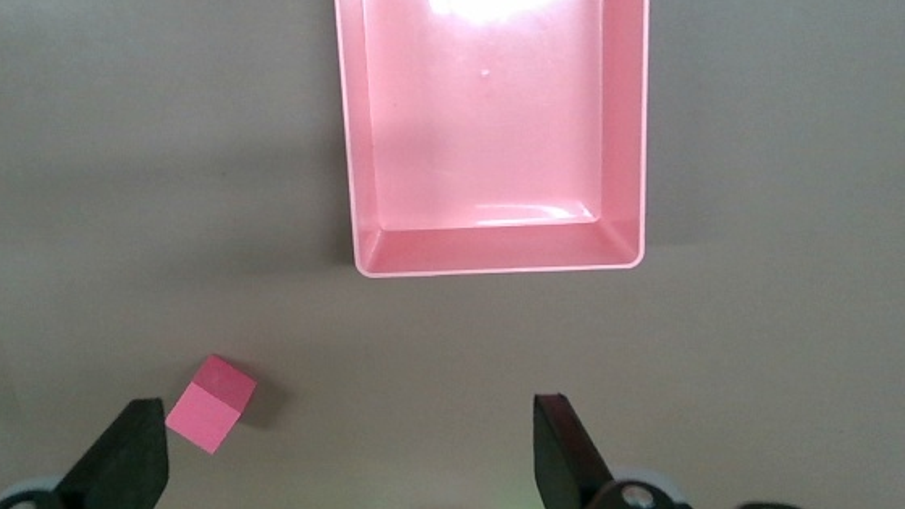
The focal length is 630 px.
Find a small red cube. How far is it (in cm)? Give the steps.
Location: (212, 401)
Edge pixels: (186, 386), (236, 419)
Size in the image = sqrt((236 - 186)^2 + (419 - 386)^2) = 60 px
Real size ≈ 6.1 cm
Distance = focal length * real size / size in the image = 630 * 6.1 / 60 = 64.0 cm
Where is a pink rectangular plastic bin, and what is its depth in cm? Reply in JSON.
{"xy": [493, 70], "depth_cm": 59.4}
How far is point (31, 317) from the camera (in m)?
0.695
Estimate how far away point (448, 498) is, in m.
0.700
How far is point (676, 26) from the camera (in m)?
0.569
